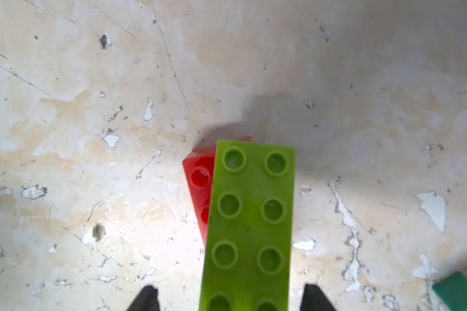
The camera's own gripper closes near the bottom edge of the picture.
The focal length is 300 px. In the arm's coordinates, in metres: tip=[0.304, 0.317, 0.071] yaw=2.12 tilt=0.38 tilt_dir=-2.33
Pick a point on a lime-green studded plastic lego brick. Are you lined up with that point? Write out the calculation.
Lime-green studded plastic lego brick: at (248, 250)
Where the gripper would land: (224, 288)
Gap right in the image ~ 0.008 m
Gap up in the image ~ 0.011 m
Image right, in the arm's axes = (cos(yaw), sin(yaw)) = (cos(2.12), sin(2.12)) = (-0.522, 0.853)
Image up, in the arm's axes = (-sin(yaw), cos(yaw)) = (-0.853, -0.522)
Move = gap right * image right + gap up * image up = 0.008 * (-0.522, 0.853) + 0.011 * (-0.853, -0.522) = (-0.014, 0.001) m
New position = tip + move = (0.304, 0.317) + (-0.014, 0.001) = (0.290, 0.318) m
Length of the move = sqrt((-0.014)**2 + 0.001**2) = 0.014 m
Lined up (within 0.02 m)? 0.014 < 0.02, so yes
